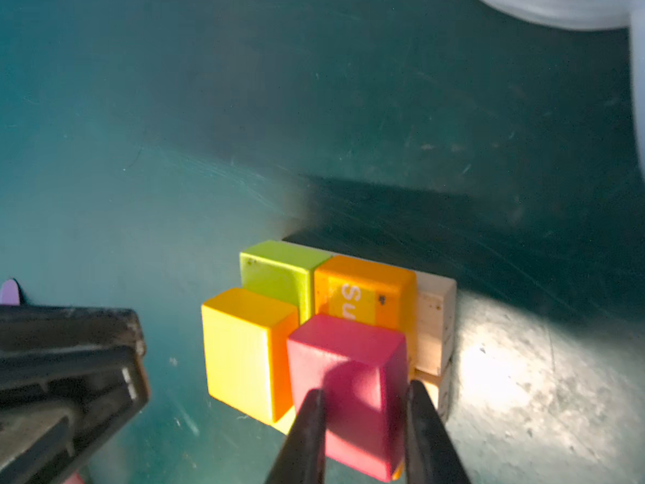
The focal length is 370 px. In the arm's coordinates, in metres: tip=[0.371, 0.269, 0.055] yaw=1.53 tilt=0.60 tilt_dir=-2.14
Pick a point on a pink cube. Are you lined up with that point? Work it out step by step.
Pink cube: at (349, 372)
Going straight down, the gripper lands at: (350, 405)
Offset right in the picture ≈ 0.003 m
Offset up in the picture ≈ 0.012 m
Picture right, in the arm's axes = (cos(yaw), sin(yaw)) = (cos(1.53), sin(1.53)) = (0.041, 0.999)
Picture up, in the arm's axes = (-sin(yaw), cos(yaw)) = (-0.999, 0.041)
Move = offset right × picture right + offset up × picture up = 0.003 × (0.041, 0.999) + 0.012 × (-0.999, 0.041) = (-0.012, 0.003) m
Goal = tip + move = (0.371, 0.269) + (-0.012, 0.003) = (0.359, 0.272) m
Distance to move = √((-0.012)² + 0.003²) = 0.012 m
Lined up (within 0.02 m)? 0.012 < 0.02, so yes
